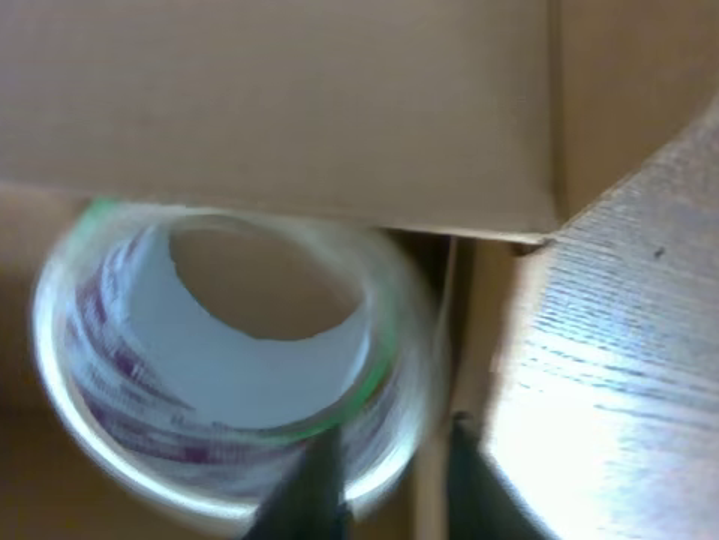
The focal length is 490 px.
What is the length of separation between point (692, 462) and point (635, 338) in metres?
0.080

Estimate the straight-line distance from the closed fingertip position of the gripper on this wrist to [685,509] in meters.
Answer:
0.220

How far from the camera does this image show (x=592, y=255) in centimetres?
17.7

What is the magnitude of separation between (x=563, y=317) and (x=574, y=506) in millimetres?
108

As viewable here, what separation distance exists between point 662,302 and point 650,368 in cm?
3.1

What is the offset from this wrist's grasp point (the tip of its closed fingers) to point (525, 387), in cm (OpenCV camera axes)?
(6.4, 1.6, 10.8)

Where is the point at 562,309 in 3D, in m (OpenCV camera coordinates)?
(0.081, 0.016, 0.187)

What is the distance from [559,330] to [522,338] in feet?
0.050

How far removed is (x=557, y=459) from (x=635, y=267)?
0.099 metres

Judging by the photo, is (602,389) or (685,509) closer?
(602,389)

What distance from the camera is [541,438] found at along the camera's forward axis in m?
0.214

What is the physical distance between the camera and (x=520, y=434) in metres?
0.213

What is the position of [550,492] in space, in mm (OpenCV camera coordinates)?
(92, 107, 227)

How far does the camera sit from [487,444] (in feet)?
0.710

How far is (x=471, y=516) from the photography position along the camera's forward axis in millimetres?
65

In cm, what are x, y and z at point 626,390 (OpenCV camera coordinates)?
(11.6, 5.2, 20.1)

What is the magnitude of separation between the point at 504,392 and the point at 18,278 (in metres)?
0.198

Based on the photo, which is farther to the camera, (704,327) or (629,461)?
(629,461)

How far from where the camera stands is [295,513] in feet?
0.205

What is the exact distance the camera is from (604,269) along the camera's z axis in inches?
7.05

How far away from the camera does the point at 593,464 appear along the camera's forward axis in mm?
218

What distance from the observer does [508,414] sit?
20.9 centimetres
